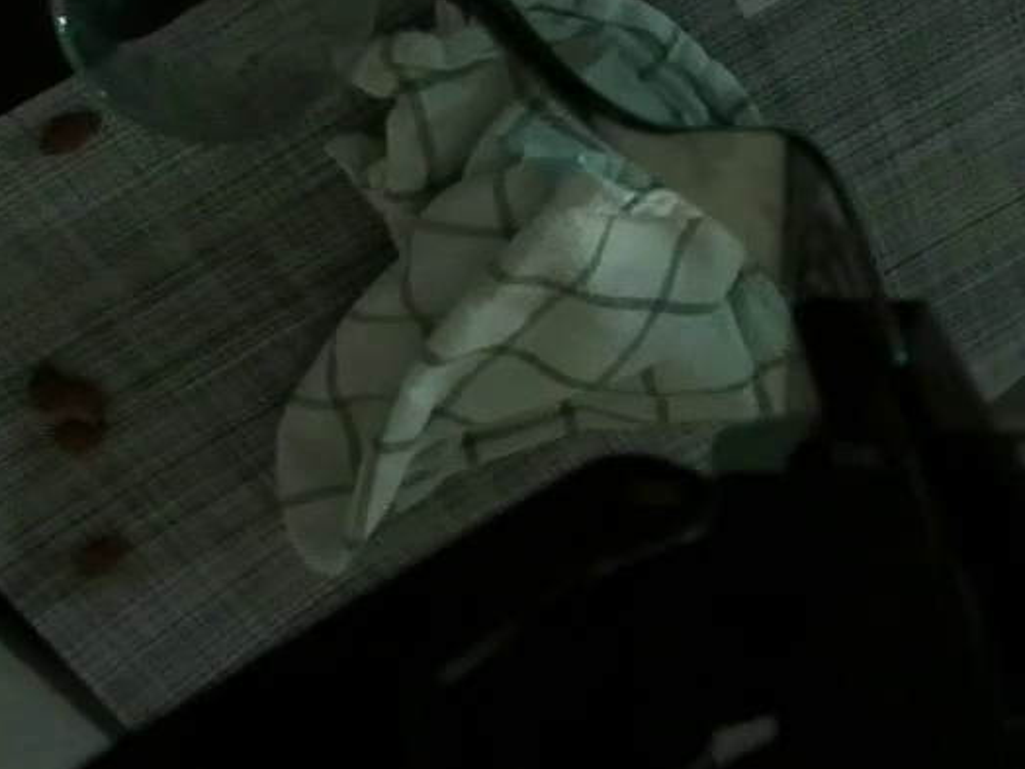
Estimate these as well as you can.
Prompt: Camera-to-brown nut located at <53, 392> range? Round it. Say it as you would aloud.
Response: forty-six centimetres

